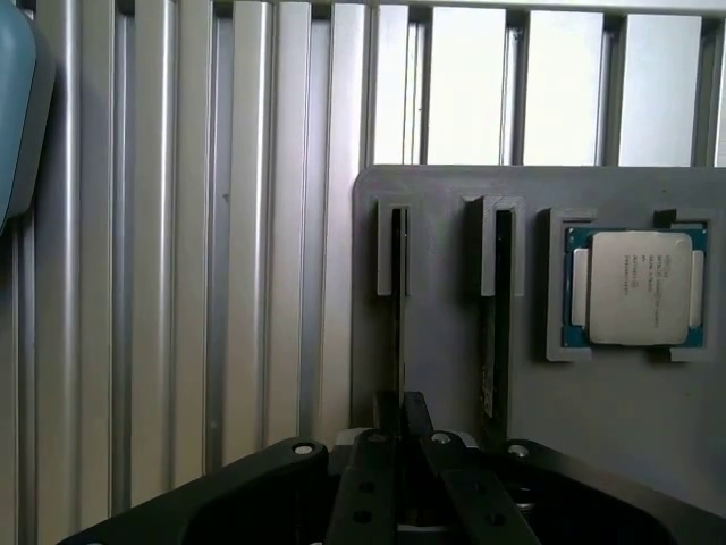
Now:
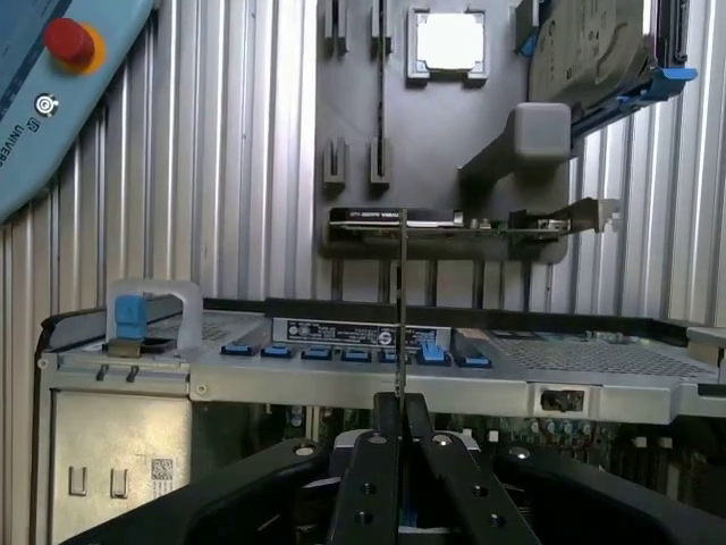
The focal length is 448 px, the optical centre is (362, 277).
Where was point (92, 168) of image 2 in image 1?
out of view
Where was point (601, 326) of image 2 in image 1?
out of view
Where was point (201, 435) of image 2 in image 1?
out of view
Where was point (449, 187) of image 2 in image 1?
out of view
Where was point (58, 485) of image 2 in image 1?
out of view
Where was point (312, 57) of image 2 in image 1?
[344, 293]
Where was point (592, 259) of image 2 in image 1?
out of view
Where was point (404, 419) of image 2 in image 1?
on the gripper
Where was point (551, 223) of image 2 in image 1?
out of view
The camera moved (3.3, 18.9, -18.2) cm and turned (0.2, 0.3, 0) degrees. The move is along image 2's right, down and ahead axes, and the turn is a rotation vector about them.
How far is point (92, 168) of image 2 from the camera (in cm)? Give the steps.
Match in image 1: out of view, so can't triangulate
Depth by eye: about 36.8 cm
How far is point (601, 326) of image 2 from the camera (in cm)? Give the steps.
Match in image 1: out of view, so can't triangulate
Depth by eye: about 35.7 cm
